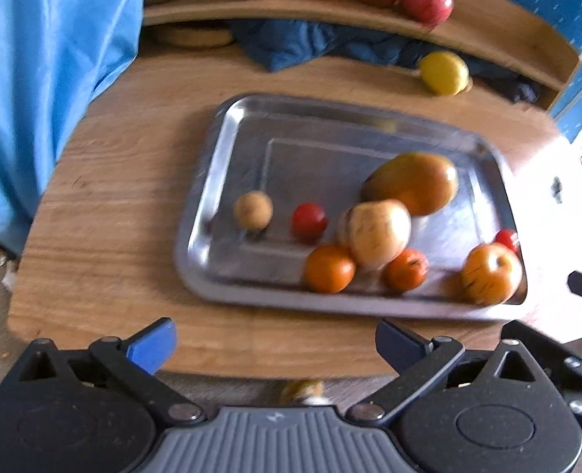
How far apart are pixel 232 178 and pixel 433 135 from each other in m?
0.20

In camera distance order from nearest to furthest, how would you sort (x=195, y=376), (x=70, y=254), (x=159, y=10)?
(x=195, y=376) → (x=70, y=254) → (x=159, y=10)

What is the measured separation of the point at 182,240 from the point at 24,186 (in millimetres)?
193

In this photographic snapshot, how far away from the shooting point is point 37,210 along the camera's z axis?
21.1cm

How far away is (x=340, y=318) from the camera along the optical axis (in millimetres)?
197

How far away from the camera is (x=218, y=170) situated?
23.5cm

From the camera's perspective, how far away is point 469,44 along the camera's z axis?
0.970 feet

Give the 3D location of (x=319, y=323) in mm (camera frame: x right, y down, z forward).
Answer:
(19, 56, 195)

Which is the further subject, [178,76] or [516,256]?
[178,76]

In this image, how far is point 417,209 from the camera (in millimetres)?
218

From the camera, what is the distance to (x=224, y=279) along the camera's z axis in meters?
0.20

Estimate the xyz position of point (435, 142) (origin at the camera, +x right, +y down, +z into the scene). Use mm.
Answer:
(147, -95, 283)

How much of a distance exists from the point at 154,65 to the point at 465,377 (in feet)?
1.32

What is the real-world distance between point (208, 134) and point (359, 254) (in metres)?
0.15

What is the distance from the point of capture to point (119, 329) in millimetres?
178

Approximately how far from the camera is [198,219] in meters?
0.21

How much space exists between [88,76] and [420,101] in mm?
366

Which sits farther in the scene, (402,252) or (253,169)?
(253,169)

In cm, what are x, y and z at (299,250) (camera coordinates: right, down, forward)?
(0.6, 1.0, 21.7)

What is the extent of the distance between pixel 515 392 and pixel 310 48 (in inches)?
14.63

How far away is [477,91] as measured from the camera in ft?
1.15

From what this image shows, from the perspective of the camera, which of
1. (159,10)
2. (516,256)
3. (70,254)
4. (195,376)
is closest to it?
(195,376)

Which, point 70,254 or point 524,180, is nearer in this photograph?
point 70,254
